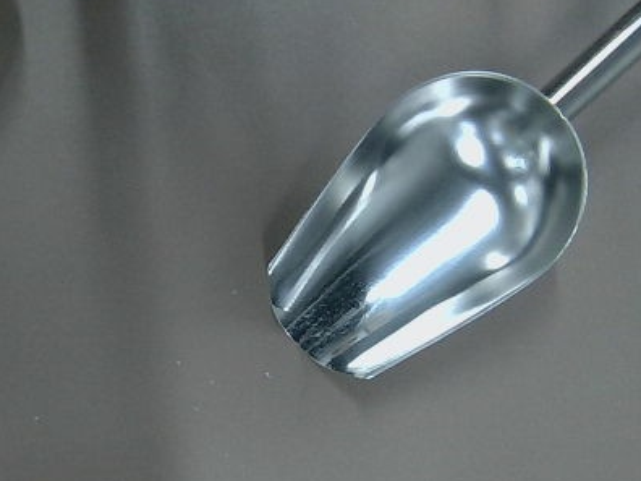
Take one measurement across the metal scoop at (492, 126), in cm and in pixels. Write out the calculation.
True span ≈ 8.4 cm
Endpoints: (442, 76), (582, 216)
Span in pixels = √((582 - 442)² + (216 - 76)²) = 198 px
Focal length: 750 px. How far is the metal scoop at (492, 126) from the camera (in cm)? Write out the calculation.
Distance = focal length · true span / span in pixels = 750 · 8.4 / 198 = 31.8 cm
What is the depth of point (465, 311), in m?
0.344
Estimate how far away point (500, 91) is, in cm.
31.7
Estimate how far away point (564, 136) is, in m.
0.312
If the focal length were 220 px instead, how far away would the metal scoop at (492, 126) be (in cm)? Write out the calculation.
Distance = focal length · true span / span in pixels = 220 · 8.4 / 198 = 9.3 cm
